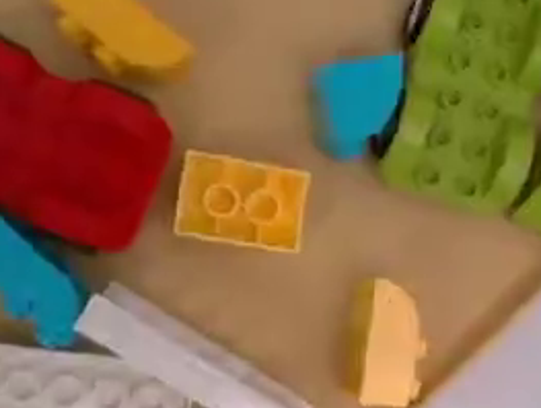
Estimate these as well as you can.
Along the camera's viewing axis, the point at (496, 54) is 32.3cm out.
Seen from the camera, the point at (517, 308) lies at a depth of 33.7cm.
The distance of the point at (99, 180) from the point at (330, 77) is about 9.3cm.
